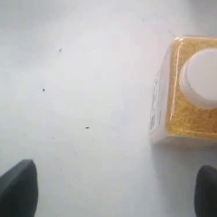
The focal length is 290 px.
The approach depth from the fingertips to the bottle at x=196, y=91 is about 0.098 metres.
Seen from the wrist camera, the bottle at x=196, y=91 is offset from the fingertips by 0.057 metres right.
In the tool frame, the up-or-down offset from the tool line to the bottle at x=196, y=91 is 0.014 metres up.
